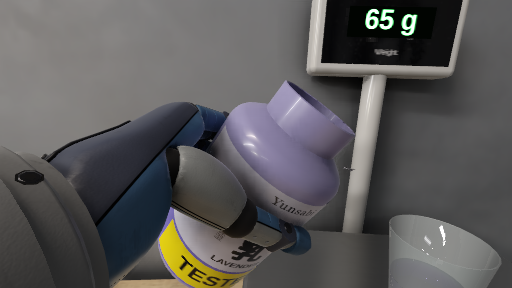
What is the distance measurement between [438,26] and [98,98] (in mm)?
445

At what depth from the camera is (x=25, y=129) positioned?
0.960 ft

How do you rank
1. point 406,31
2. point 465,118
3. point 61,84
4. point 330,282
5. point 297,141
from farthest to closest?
point 465,118, point 61,84, point 406,31, point 330,282, point 297,141

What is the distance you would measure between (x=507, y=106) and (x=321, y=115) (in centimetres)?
44.3

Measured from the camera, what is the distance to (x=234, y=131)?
0.110 meters

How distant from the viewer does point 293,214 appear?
0.359 ft

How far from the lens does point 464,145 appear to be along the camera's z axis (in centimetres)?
34.4

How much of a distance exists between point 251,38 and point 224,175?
25.8 cm

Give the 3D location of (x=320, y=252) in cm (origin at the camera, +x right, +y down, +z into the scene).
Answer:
(7.9, 13.2, 25.4)

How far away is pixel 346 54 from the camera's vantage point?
258mm

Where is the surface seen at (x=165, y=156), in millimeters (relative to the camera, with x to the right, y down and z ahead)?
(-32, 4, 74)

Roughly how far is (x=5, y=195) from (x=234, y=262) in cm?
11.7

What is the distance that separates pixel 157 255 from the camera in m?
0.348

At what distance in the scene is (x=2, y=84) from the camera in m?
0.279

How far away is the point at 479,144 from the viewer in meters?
0.345

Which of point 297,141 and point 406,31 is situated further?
point 406,31

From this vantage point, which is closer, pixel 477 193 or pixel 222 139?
pixel 222 139

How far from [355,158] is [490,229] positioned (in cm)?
33.0

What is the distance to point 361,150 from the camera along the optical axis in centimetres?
29.0

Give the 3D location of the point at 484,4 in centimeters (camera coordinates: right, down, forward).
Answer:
(32.8, -20.0, 29.9)

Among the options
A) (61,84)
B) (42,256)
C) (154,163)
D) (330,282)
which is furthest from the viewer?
(61,84)

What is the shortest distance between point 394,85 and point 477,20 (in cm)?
14.6

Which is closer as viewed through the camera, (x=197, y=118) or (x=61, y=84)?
(x=197, y=118)
